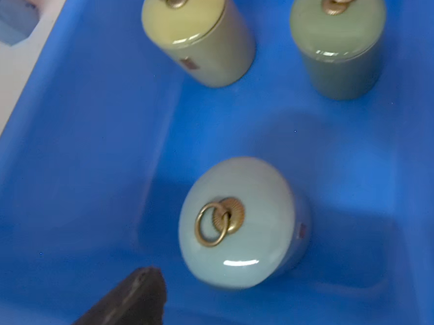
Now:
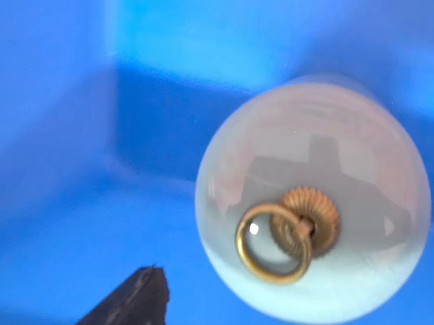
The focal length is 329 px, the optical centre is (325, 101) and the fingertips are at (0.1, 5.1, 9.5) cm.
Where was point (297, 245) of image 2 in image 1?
[221, 225]
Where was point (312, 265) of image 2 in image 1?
[229, 240]
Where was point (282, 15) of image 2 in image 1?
[249, 147]
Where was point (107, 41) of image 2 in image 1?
[147, 162]
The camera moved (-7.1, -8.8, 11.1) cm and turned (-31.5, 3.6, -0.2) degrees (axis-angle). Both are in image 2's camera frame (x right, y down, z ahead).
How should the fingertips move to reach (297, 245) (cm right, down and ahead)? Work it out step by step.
Match in image 1: (221, 225)
Lens distortion: small
With the camera's turn undone = (221, 225) rotated by (31.5, -3.6, 0.2) degrees = (203, 38)
Shift in y = 38 − 245 = -207 px
Pixels from centre = 38 − 101 = -63 px
Depth = (focal length × move down − pixels from centre × move ahead) / shift = (329 × (-8.8) − (-63) × 11.1) / (-207) = (-2895.2 − (-699.3)) / (-207) = -2195.9 / (-207) = 10.6 cm
Right of the camera ≈ -0.9 cm
Down from the camera ≈ 4.3 cm
From the fingertips = (right, down, depth) − fingertips = (-0.9, 4.3, 10.6) − (0.1, 5.1, 9.5) = (-1.0, -0.8, 1.1) cm
Between the fingers? maybe
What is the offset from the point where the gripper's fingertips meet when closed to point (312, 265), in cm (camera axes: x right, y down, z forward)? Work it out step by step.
Match in image 1: (229, 240)
Lens distortion: small
With the camera's turn undone = (229, 240) rotated by (31.5, -3.6, 0.2) degrees = (213, 52)
Shift in y = 52 − 265 = -213 px
Pixels from centre = 52 − 101 = -49 px
Depth = (focal length × move down − pixels from centre × move ahead) / shift = (329 × (-8.8) − (-49) × 11.1) / (-213) = (-2895.2 − (-543.9)) / (-213) = -2351.3 / (-213) = 11.0 cm
Right of the camera ≈ -0.4 cm
Down from the camera ≈ 5.2 cm
From the fingertips = (right, down, depth) − fingertips = (-0.4, 5.2, 11.0) − (0.1, 5.1, 9.5) = (-0.5, 0.1, 1.5) cm
Between the fingers? maybe
